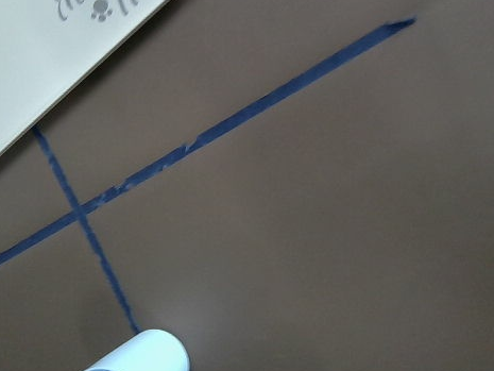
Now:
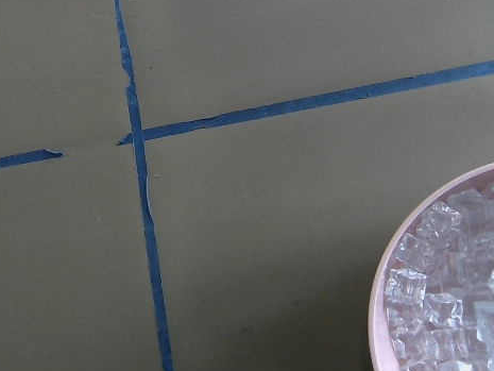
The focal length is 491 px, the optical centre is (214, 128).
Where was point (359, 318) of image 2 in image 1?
out of view
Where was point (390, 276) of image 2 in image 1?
out of view
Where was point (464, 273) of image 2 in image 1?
out of view
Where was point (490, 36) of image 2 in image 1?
out of view
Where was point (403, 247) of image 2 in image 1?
out of view
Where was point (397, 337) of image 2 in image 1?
out of view
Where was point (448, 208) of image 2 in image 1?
out of view
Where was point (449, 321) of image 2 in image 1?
out of view
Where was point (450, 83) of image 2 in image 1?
out of view
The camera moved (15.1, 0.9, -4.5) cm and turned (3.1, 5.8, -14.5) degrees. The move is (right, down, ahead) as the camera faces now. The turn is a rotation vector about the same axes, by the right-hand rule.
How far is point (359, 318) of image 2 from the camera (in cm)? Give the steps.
Match in image 1: out of view, so can't triangulate
Estimated depth ≈ 37.8 cm
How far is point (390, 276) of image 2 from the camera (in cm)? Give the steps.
Match in image 1: out of view, so can't triangulate
Estimated depth ≈ 32.9 cm
